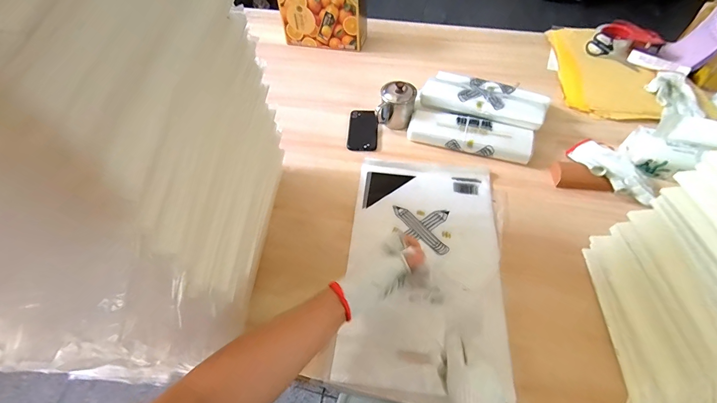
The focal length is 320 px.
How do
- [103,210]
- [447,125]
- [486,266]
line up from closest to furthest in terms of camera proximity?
1. [103,210]
2. [486,266]
3. [447,125]

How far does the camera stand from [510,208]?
714 mm

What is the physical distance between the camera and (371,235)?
672 mm

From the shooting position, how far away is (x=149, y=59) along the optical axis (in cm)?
26.0

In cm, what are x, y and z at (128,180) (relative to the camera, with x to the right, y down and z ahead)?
(-16.0, -1.4, 22.6)

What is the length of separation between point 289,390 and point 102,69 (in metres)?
1.255

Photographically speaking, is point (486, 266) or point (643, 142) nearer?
point (486, 266)

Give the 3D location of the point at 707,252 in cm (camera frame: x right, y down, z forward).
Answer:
(43.0, 6.3, 39.9)

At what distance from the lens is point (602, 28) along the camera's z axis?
3.194ft

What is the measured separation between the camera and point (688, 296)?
0.420 m

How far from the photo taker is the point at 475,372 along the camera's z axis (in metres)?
0.430

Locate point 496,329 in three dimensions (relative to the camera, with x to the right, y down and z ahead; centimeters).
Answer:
(22.2, 20.5, 52.1)

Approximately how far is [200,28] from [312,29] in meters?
0.776

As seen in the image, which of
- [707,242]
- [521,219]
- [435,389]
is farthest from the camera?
[521,219]

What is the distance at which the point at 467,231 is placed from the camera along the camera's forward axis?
0.663 m

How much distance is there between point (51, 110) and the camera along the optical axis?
171 millimetres

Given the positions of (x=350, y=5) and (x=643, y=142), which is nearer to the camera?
(x=643, y=142)

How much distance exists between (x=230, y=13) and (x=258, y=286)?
44.6cm

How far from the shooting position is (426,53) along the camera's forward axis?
109.0 cm

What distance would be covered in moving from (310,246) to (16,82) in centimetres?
52.7

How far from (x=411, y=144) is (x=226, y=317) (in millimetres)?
574

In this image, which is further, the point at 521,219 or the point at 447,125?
the point at 447,125

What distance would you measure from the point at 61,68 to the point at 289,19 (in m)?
0.978
